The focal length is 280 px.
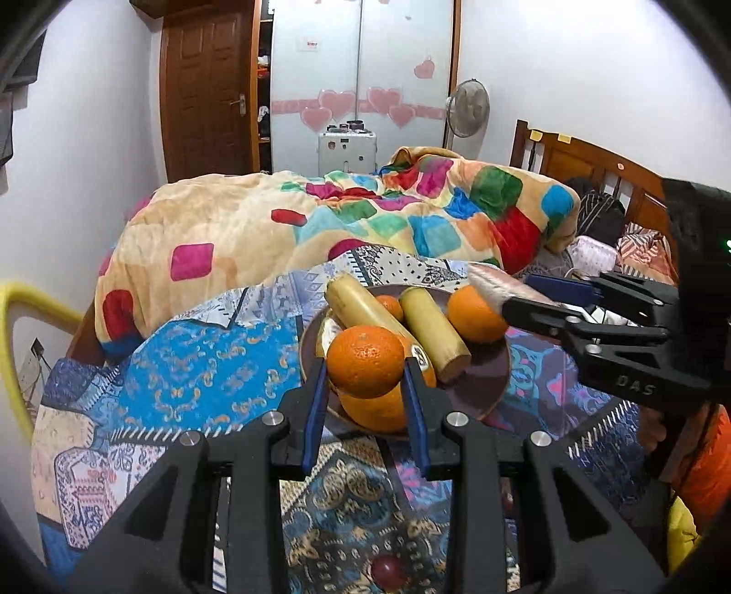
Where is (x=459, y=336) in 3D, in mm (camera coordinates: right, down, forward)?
(82, 37, 236)

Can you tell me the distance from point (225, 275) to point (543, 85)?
5.962 ft

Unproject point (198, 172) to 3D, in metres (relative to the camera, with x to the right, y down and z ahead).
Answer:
(-1.530, -1.107, 2.051)

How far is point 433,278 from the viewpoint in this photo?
17.11 inches

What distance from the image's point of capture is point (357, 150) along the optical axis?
155.1 centimetres

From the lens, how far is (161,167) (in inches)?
73.81

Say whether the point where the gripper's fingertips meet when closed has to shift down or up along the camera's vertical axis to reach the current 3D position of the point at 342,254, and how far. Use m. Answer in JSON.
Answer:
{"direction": "up", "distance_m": 0.101}

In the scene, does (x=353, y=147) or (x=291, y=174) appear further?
(x=353, y=147)

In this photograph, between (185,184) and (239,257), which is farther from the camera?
(185,184)

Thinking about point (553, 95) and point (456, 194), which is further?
point (553, 95)

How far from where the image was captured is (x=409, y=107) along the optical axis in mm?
1778

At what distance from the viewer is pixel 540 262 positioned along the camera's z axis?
0.666 m

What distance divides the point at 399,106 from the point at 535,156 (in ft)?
3.517

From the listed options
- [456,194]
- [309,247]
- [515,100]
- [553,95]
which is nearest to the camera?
[309,247]

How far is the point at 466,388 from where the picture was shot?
222 mm

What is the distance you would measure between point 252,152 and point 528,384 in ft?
6.553

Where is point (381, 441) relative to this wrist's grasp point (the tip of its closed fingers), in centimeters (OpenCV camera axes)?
(1.2, 7.6, 6.1)

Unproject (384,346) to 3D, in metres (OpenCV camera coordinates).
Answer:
(0.007, 0.021, 0.112)

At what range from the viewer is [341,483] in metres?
0.163

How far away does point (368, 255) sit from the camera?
0.454 metres

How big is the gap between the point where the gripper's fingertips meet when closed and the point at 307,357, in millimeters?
121

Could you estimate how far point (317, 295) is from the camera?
1.439ft

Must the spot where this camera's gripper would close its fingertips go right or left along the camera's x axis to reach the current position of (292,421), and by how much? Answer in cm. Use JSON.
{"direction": "left", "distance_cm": 2.2}

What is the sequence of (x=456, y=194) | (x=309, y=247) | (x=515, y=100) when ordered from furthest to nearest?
(x=515, y=100)
(x=456, y=194)
(x=309, y=247)

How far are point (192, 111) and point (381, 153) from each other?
1.725 m

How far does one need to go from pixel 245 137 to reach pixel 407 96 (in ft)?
4.483

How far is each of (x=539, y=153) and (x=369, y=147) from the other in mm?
1030
